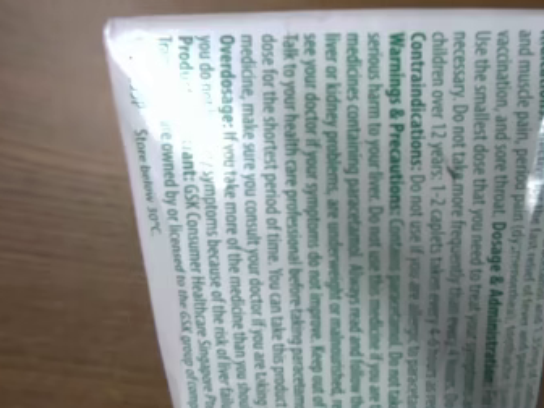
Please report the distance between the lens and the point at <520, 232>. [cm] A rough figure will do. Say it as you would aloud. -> six centimetres
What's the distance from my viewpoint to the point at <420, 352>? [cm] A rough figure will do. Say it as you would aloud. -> six centimetres
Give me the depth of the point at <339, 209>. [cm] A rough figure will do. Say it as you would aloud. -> six centimetres
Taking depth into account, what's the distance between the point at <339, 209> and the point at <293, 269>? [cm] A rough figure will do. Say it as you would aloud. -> one centimetre
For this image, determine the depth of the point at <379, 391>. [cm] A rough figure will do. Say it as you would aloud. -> six centimetres
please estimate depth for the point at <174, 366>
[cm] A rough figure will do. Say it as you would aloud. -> seven centimetres
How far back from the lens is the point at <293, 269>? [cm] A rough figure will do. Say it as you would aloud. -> six centimetres
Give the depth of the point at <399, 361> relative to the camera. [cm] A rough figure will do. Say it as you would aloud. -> six centimetres
